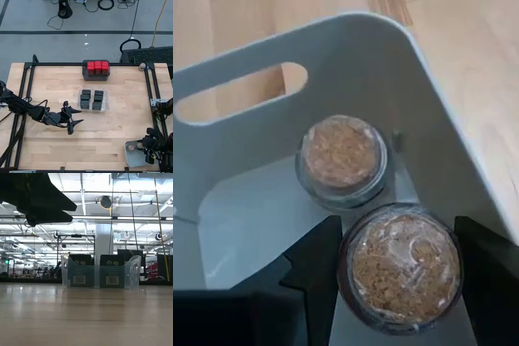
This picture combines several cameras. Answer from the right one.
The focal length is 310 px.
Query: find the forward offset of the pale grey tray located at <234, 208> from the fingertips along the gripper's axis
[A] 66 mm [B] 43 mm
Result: A
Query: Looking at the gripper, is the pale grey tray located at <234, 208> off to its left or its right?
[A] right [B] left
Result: B
